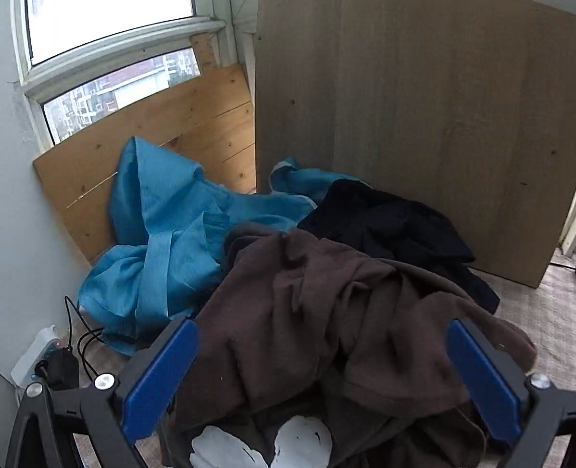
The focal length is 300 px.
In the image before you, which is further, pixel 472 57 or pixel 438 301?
pixel 472 57

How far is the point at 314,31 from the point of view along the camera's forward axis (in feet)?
1.231

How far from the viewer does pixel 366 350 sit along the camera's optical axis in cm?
17.6

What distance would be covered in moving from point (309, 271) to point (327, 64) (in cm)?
33.8

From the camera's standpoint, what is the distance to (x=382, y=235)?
30.1cm

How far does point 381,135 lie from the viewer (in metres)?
0.389

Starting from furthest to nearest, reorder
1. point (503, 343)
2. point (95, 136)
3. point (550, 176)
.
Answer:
point (95, 136) → point (550, 176) → point (503, 343)

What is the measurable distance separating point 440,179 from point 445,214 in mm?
52

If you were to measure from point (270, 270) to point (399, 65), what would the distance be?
316 millimetres

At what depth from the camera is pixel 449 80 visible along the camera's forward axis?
0.297 metres

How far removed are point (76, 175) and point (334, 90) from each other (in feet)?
1.317

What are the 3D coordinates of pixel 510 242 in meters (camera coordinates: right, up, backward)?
(0.308, -0.013, -0.328)

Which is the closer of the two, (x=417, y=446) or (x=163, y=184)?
(x=417, y=446)

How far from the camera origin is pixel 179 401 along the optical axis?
0.175 metres

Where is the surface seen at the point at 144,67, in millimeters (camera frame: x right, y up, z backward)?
(-259, 286, -413)

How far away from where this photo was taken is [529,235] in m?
0.305

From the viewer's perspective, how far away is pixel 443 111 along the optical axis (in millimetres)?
321

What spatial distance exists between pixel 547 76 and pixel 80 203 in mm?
642

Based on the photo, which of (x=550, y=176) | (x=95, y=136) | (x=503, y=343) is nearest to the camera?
(x=503, y=343)

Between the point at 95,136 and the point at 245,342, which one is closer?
the point at 245,342

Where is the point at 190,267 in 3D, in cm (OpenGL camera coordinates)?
(-11.0, -3.7, -31.8)

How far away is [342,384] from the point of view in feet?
0.560

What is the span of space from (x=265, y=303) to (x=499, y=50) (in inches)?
15.10
